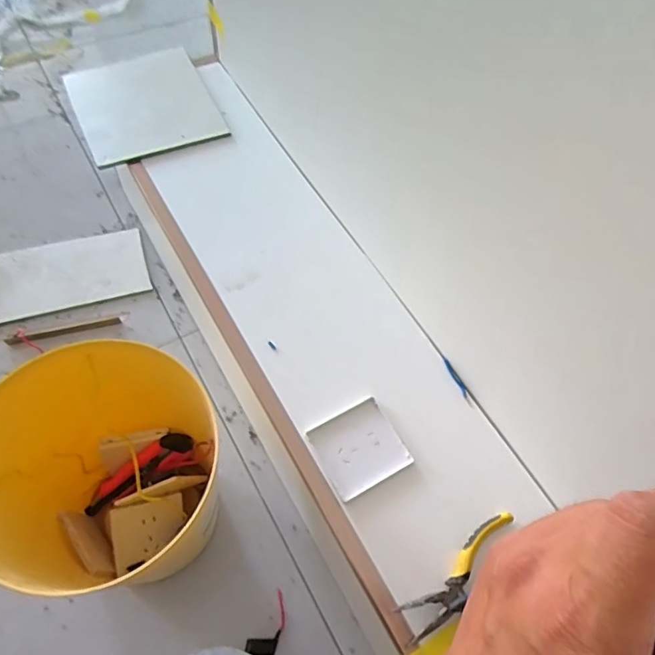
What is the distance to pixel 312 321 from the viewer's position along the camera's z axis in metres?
0.65

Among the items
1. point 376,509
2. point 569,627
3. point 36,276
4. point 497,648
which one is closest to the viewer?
point 569,627

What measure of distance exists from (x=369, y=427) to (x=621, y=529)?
420mm

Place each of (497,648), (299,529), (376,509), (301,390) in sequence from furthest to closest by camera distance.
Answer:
(299,529) > (301,390) > (376,509) > (497,648)

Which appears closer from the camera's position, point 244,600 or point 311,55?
point 244,600

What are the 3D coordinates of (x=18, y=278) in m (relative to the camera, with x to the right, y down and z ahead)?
(-0.525, -0.083, 0.884)

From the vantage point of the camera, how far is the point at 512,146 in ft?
2.59

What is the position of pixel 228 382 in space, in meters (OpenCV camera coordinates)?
(-0.153, 0.085, 0.805)

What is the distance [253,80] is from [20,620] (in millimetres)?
779

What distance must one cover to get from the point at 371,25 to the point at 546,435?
0.59 metres

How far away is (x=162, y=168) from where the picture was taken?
29.33 inches

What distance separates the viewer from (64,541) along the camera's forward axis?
0.59m

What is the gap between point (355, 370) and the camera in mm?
615

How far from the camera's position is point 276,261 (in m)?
0.69

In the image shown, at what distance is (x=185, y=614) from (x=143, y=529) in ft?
0.40

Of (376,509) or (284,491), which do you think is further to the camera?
(284,491)

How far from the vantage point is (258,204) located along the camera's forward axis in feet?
2.41

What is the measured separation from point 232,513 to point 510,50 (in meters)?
0.76

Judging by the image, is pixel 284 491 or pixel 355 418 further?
pixel 284 491

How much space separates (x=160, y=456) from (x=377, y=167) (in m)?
0.52

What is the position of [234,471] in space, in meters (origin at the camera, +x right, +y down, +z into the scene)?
(-0.131, 0.204, 0.735)

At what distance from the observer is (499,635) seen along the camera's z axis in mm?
196

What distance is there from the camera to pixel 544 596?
183 millimetres
